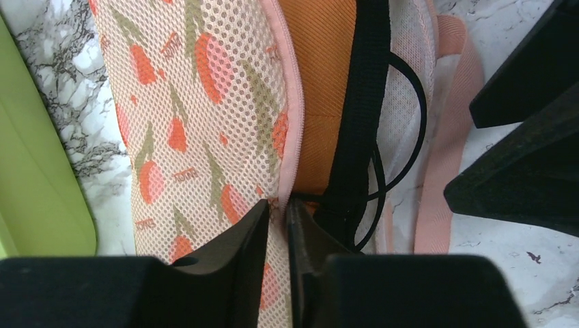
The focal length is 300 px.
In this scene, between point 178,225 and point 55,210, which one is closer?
point 178,225

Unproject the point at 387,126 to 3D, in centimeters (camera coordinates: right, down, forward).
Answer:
(5.2, -2.3, 16.1)

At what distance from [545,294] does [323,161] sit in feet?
0.49

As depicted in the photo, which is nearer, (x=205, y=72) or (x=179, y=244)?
(x=205, y=72)

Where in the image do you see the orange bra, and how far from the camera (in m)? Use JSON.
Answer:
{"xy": [317, 82], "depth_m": 0.143}

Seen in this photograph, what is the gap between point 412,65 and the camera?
0.452 feet

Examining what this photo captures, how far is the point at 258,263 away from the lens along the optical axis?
0.334 feet

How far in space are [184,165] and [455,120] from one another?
0.504ft

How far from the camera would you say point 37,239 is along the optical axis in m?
0.21

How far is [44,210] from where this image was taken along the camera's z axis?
224mm

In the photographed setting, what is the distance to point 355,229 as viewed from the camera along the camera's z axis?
164mm

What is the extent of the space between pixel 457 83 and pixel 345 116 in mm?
64

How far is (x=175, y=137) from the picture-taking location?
166 millimetres

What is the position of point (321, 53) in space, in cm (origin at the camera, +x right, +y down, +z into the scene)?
(1.4, -5.4, 14.0)

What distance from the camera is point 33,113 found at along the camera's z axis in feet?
0.80

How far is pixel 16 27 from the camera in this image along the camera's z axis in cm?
25.7

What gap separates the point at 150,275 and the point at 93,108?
270 mm

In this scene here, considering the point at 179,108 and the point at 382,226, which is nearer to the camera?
the point at 179,108

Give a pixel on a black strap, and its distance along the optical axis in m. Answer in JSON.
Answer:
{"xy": [365, 102], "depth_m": 0.148}
